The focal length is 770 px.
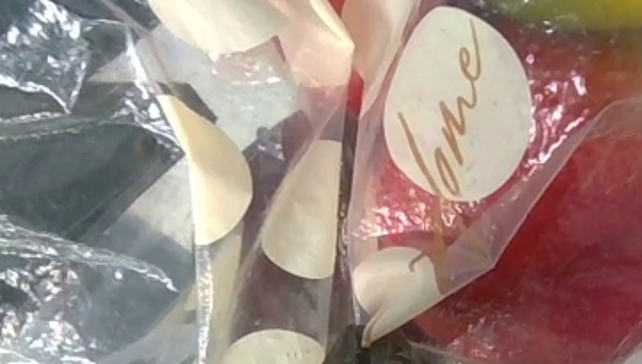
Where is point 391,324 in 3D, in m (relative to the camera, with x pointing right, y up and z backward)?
(0.012, -0.024, -0.127)

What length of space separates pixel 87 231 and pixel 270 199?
40 mm

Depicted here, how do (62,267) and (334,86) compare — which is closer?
(334,86)

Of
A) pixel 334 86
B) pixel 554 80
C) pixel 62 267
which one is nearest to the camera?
pixel 554 80

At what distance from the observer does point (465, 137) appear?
12.0 centimetres

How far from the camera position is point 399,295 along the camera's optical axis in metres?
0.12

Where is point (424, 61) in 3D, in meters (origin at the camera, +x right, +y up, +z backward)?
(0.016, 0.019, -0.122)

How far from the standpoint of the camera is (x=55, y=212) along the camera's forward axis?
0.16 meters

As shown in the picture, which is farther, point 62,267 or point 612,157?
point 62,267

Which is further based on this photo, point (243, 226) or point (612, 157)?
point (243, 226)

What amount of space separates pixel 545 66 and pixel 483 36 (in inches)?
0.41

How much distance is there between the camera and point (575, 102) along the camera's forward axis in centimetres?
11.5

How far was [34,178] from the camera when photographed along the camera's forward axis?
15.7 centimetres

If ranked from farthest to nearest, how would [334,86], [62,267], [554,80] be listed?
[62,267] > [334,86] > [554,80]

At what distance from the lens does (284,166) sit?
13.9 cm

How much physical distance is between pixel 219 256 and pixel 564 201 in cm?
6.2

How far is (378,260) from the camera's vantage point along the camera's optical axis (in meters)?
0.13

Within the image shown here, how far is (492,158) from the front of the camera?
11.9 cm

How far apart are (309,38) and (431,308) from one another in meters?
0.05

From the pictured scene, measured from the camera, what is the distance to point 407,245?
0.413 feet

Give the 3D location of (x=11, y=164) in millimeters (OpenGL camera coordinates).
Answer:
(-61, 3, -157)

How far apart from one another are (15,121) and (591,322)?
115 millimetres
